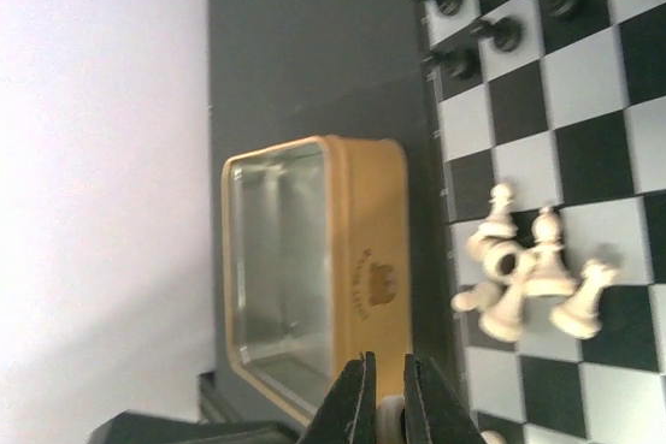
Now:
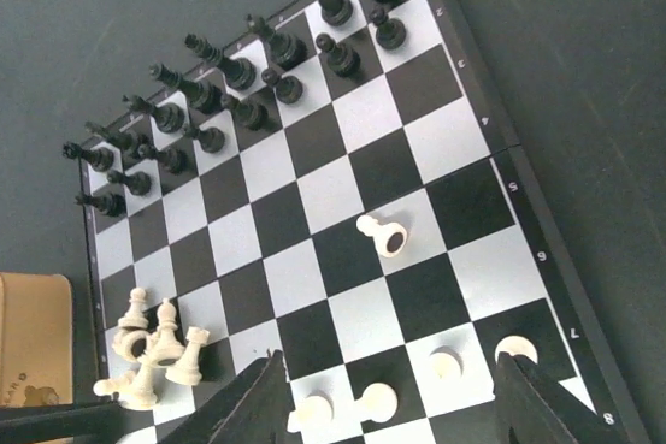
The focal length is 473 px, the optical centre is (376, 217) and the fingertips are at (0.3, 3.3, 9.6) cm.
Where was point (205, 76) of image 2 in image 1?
out of view
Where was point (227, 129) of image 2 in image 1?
out of view
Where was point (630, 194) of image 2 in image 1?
out of view
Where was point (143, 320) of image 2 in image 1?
[511, 228]
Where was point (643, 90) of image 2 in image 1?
out of view
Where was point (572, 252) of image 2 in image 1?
out of view
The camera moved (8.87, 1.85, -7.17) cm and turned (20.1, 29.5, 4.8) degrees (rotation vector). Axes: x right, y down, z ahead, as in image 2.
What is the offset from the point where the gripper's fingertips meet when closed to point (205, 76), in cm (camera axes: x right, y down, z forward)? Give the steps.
Match in image 1: out of view, so can't triangulate
Depth by eye ≈ 29.2 cm
Right of the camera ≈ -10.7 cm
Down from the camera ≈ -8.8 cm
From the fingertips = (right, down, depth) - fingertips = (-10.7, -8.8, 29.2) - (0.3, 3.3, 9.6) = (-11.0, -12.1, 19.6) cm
Between the fingers? no
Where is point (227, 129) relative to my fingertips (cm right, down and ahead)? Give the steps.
Match in image 1: out of view, so can't triangulate
Depth by eye ≈ 27.5 cm
Right of the camera ≈ -8.8 cm
Down from the camera ≈ -5.2 cm
From the fingertips = (right, down, depth) - fingertips = (-8.8, -5.2, 27.5) - (0.3, 3.3, 9.6) = (-9.1, -8.5, 17.9) cm
Between the fingers? no
